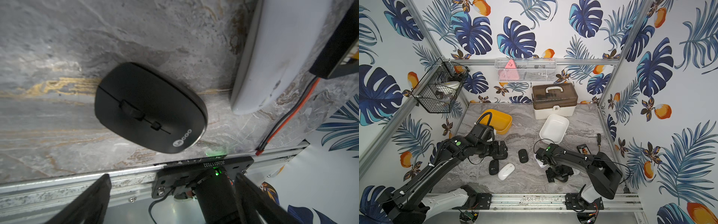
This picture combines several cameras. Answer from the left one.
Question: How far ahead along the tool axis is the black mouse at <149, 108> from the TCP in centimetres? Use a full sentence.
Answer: Along the tool axis, the black mouse at <149, 108> sits beyond the tool tip by 1.7 centimeters.

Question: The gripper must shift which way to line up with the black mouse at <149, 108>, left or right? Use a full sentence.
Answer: To grasp the black mouse at <149, 108>, the jaws have to slide left.

